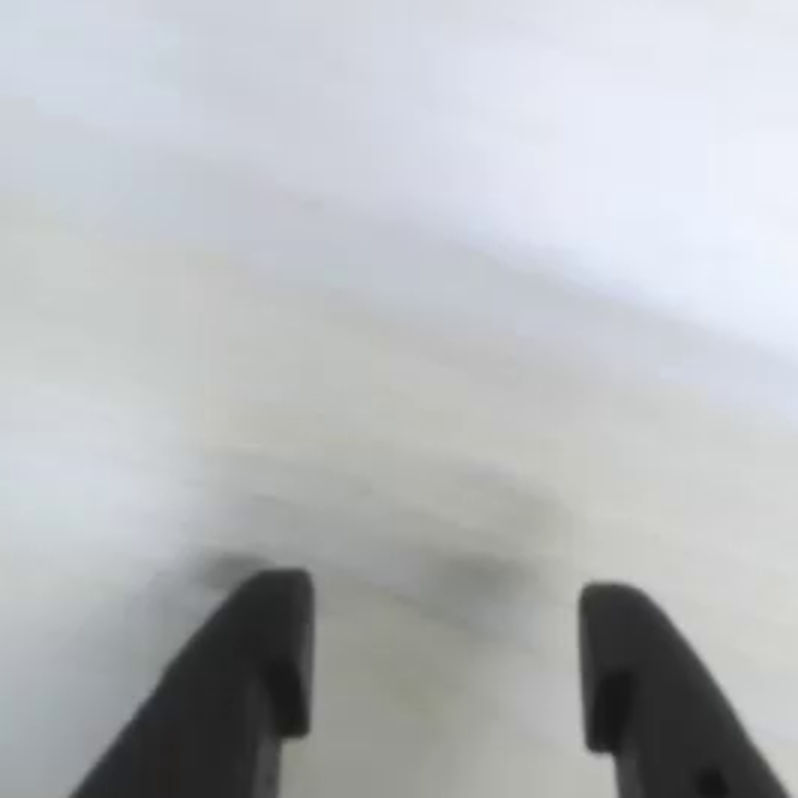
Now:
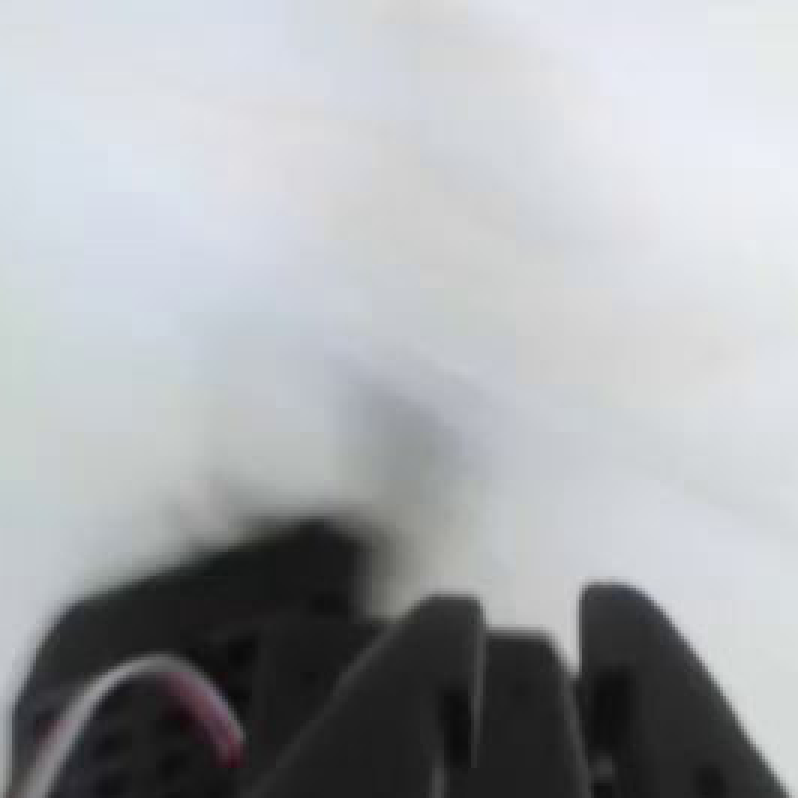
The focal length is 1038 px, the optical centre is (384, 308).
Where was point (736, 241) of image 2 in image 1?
[501, 395]
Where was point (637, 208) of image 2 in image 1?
[350, 393]
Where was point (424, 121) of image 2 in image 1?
[8, 367]
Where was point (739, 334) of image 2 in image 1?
[551, 519]
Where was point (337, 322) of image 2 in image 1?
out of view
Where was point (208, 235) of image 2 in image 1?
out of view
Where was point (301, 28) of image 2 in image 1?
out of view
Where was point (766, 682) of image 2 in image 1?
out of view
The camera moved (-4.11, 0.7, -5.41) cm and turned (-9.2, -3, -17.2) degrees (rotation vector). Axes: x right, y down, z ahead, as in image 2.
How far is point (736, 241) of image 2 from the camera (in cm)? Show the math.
Match in image 1: (501, 395)
Lens distortion: small
Corrected for the turn = (501, 395) rotated by (9.2, 3, 17.2) degrees = (549, 269)
Disparity in x = 549 - 736 = -187 px
Pixels from centre = 549 - 384 = 165 px
Depth = (focal length * move right - pixels from centre * move ahead) / disparity = (1038 * (-4.11) - 165 * (-5.41)) / (-187) = (-4266.18 - (-892.65)) / (-187) = -3373.53 / (-187) = 18.0 cm
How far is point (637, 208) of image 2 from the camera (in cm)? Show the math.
Match in image 1: (350, 393)
Lens distortion: small
Corrected for the turn = (350, 393) rotated by (9.2, 3, 17.2) degrees = (405, 223)
Disparity in x = 405 - 637 = -232 px
Pixels from centre = 405 - 384 = 21 px
Depth = (focal length * move right - pixels from centre * move ahead) / disparity = (1038 * (-4.11) - 21 * (-5.41)) / (-232) = (-4266.18 - (-113.61)) / (-232) = -4152.57 / (-232) = 17.9 cm
